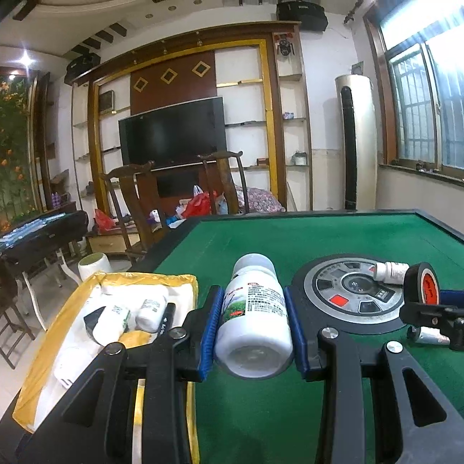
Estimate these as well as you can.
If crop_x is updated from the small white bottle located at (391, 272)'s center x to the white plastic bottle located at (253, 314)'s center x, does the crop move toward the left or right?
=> left
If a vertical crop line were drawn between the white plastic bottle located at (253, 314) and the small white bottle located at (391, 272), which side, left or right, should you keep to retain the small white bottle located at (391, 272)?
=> right
